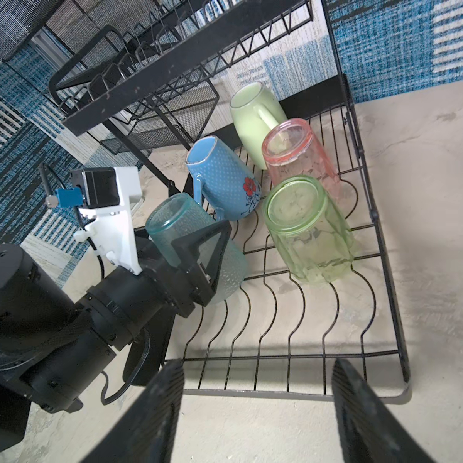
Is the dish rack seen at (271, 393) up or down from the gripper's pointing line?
In the gripper frame, the vertical direction toward the dish rack seen at (271, 393) is down.
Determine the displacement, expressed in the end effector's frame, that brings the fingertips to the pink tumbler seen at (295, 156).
In the gripper frame, the offset from the fingertips to the pink tumbler seen at (295, 156) is 0.041 metres to the right, 0.025 metres up and 0.235 metres forward.
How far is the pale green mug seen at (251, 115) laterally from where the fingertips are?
Approximately 0.010 metres to the left.
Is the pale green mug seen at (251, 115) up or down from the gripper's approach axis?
In the tool frame, the vertical direction toward the pale green mug seen at (251, 115) is up.
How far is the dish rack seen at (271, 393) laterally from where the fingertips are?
Approximately 0.014 metres to the right.
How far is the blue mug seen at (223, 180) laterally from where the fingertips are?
Approximately 0.049 metres to the left.
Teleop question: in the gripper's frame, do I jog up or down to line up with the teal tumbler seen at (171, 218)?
In the tool frame, the vertical direction toward the teal tumbler seen at (171, 218) is down.
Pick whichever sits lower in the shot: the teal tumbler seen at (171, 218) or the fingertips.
The fingertips are lower in the shot.
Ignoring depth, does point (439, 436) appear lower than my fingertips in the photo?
Yes.
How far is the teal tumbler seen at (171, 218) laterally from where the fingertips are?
Approximately 0.088 metres to the left.
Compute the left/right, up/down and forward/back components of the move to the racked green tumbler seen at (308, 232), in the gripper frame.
It's 0.045 metres to the right, 0.021 metres down and 0.150 metres forward.
